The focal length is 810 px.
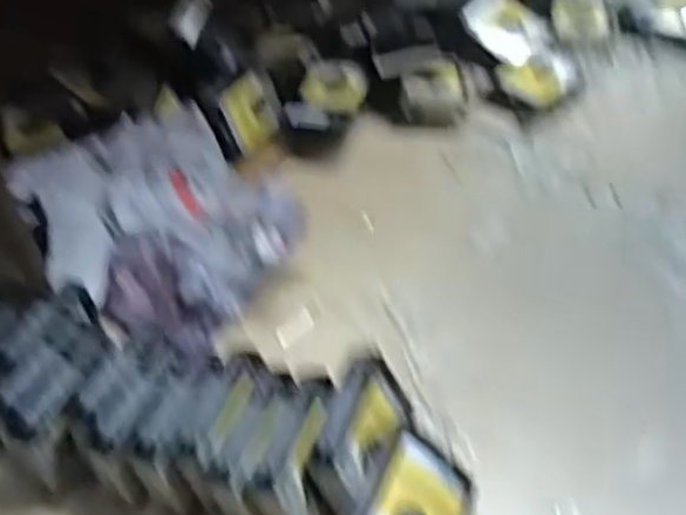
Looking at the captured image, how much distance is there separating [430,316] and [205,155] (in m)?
0.210

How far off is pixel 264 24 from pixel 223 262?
0.283 meters

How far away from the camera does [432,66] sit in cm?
68.5

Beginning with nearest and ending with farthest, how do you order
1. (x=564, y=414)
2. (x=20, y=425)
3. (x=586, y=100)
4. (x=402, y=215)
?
(x=20, y=425)
(x=564, y=414)
(x=402, y=215)
(x=586, y=100)

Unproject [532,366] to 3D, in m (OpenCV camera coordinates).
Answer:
(0.113, 0.063, 0.512)

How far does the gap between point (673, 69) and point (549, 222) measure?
23.5cm

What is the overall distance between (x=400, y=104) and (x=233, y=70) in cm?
14.2

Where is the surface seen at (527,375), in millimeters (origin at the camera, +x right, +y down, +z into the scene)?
(108, 68, 508)

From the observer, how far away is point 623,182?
617mm

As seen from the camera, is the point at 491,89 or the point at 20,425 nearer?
the point at 20,425

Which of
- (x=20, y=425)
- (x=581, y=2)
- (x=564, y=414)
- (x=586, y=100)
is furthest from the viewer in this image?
(x=581, y=2)

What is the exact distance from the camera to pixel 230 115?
63.3cm

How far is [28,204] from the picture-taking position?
585 mm

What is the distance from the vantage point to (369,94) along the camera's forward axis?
2.242 feet

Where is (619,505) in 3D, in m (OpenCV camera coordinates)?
(0.141, 0.124, 0.451)

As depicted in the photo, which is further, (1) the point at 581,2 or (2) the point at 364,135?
(1) the point at 581,2

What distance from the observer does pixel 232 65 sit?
661 mm

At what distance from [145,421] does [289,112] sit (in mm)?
314

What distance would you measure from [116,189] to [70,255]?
6.2 centimetres

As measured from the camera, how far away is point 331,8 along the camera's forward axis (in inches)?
28.76

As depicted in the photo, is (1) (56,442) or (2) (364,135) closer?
(1) (56,442)

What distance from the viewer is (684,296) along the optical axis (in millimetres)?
533

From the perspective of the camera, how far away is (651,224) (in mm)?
584
